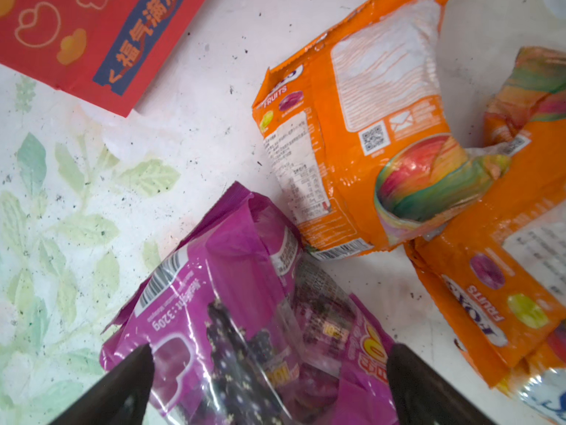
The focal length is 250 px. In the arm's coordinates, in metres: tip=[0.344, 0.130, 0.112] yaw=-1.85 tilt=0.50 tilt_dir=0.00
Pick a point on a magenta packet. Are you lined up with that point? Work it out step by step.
Magenta packet: at (249, 327)
Spot straight below the gripper: (275, 331)
Gap right in the picture: about -0.013 m
Gap up in the picture: about 0.004 m
Picture right, in the arm's axes = (cos(yaw), sin(yaw)) = (cos(-1.85), sin(-1.85)) = (-0.276, -0.961)
Picture up, in the arm's axes = (-sin(yaw), cos(yaw)) = (0.961, -0.276)
Move = gap right * picture right + gap up * picture up = -0.013 * (-0.276, -0.961) + 0.004 * (0.961, -0.276) = (0.007, 0.011) m
Target = tip + move = (0.344, 0.130) + (0.007, 0.011) = (0.351, 0.141) m
Distance to move = sqrt(0.007^2 + 0.011^2) = 0.013 m
Lined up (within 0.02 m)? 0.013 < 0.02, so yes
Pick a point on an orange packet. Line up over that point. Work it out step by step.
Orange packet: at (355, 143)
Spot straight below the gripper: (275, 331)
Gap right in the picture: about 0.038 m
Gap up in the picture: about 0.084 m
Picture right, in the arm's axes = (cos(yaw), sin(yaw)) = (cos(-1.85), sin(-1.85)) = (-0.276, -0.961)
Picture up, in the arm's axes = (-sin(yaw), cos(yaw)) = (0.961, -0.276)
Move = gap right * picture right + gap up * picture up = 0.038 * (-0.276, -0.961) + 0.084 * (0.961, -0.276) = (0.070, -0.060) m
Target = tip + move = (0.344, 0.130) + (0.070, -0.060) = (0.414, 0.070) m
Distance to move = sqrt(0.070^2 + (-0.060)^2) = 0.092 m
Lined up before moving (within 0.02 m)? 0.092 >= 0.02, so no
